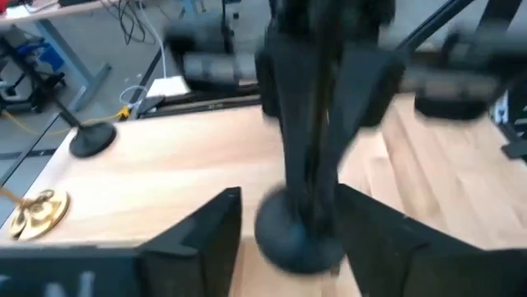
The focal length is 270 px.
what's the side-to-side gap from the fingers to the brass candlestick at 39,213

280 millimetres left

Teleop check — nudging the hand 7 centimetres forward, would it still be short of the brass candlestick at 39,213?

yes

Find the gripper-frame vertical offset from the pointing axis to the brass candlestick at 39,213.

121 millimetres down

